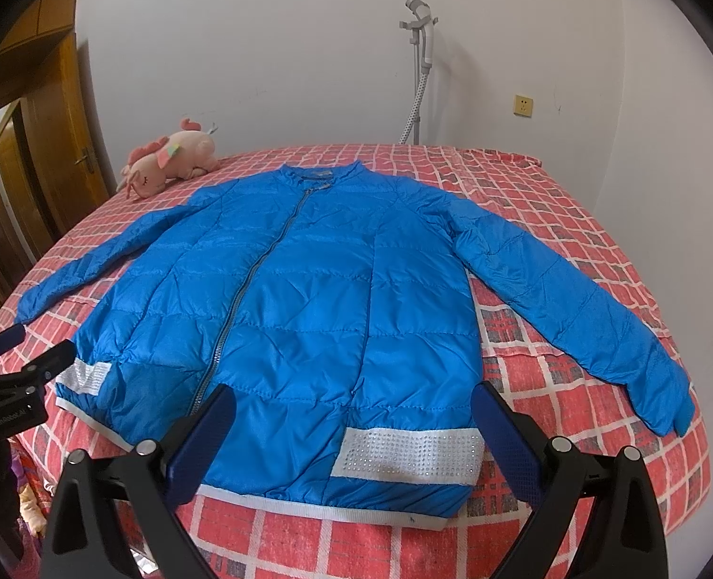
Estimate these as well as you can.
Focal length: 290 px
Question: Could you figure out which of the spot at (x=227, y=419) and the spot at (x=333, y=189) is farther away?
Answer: The spot at (x=333, y=189) is farther.

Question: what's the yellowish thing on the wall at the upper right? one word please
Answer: outlet

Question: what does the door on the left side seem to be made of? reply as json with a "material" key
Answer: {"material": "wood"}

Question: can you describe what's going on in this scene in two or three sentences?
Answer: a blue quilted jacket is spread out flat on a red and white checked cloth, with its sleeves stretched out to the sides. black gripper fingers with dark blue pads reach in from the bottom of the view. behind it there's a pink stuffed toy, a pale wall and a wooden door on the left.

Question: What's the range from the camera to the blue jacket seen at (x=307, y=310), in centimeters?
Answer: Maybe 25.9 cm.

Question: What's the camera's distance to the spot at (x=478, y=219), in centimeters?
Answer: I'd say 38.6 cm.

